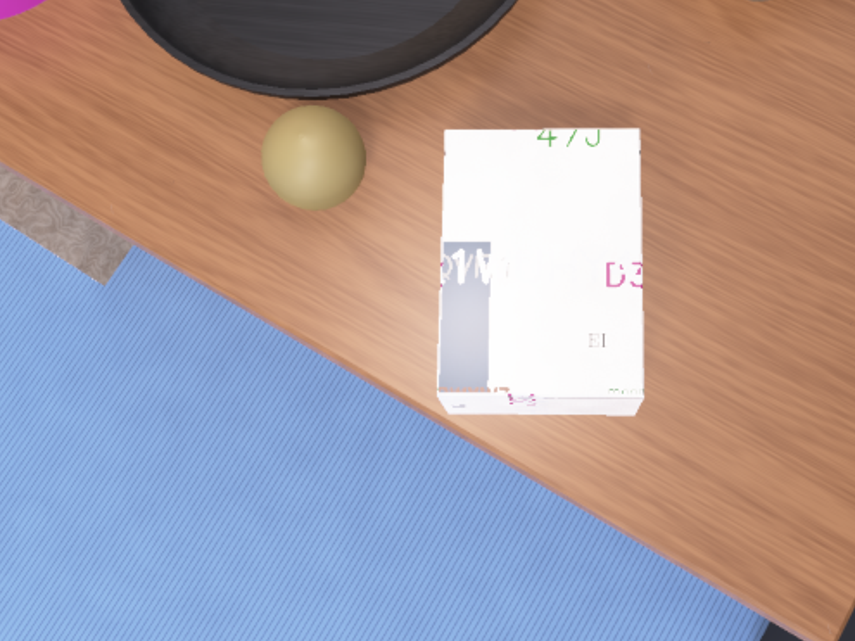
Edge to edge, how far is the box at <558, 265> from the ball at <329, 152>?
1.4 inches

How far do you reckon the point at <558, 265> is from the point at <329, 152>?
4.2 inches

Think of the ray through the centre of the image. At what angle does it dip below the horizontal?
74 deg

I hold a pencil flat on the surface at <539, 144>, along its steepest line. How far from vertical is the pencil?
90 deg

